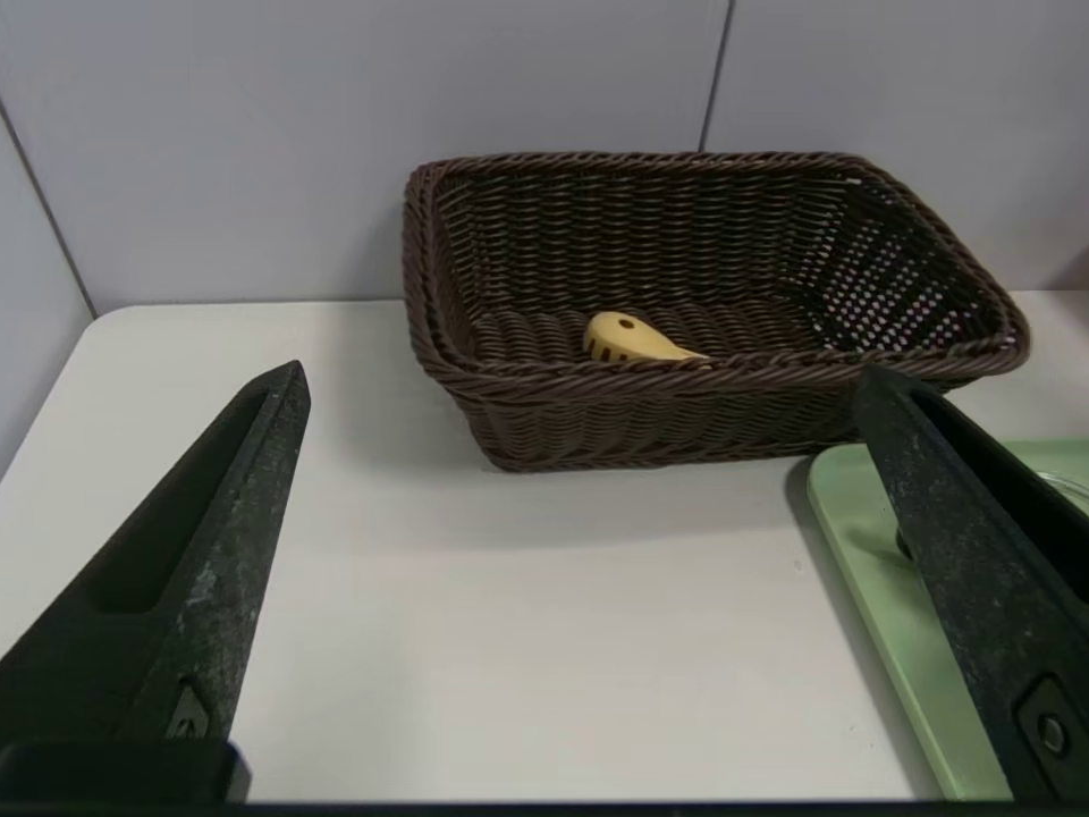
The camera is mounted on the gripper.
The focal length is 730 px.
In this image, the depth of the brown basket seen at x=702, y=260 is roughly 49 cm.
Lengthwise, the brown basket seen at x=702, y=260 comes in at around 30 cm.
